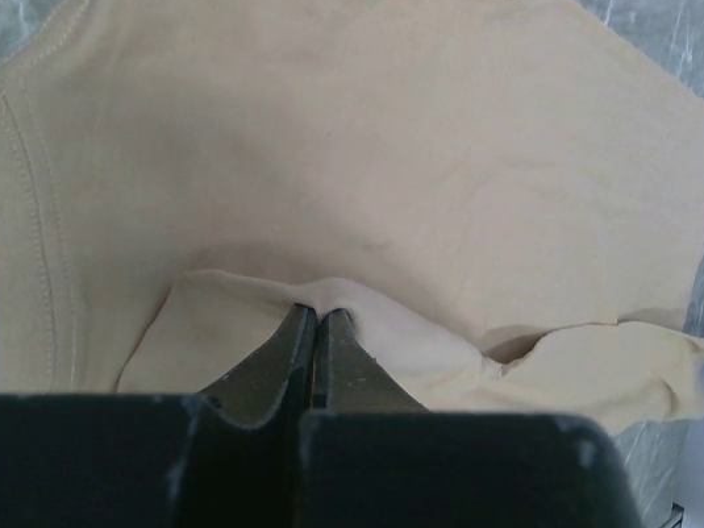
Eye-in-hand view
Q1. Tell me if the spot at pixel (88,163) is farther away than the spot at pixel (300,55). Answer in JSON.
A1. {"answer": false}

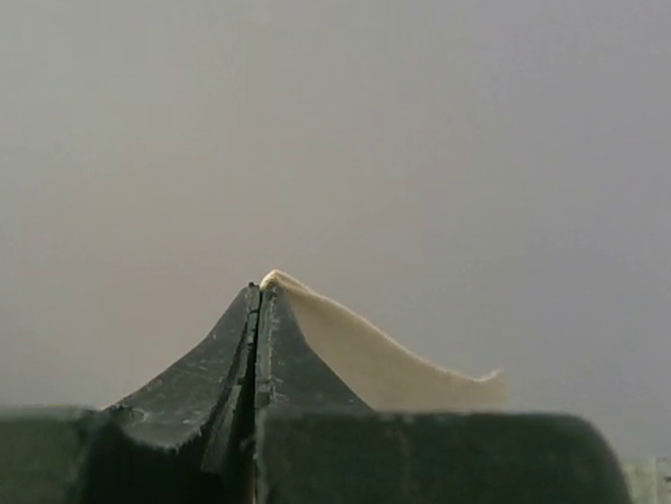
Q2. Tell me if the spot at pixel (601,357) is farther away than the spot at pixel (210,365). Answer in JSON.
A2. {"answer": true}

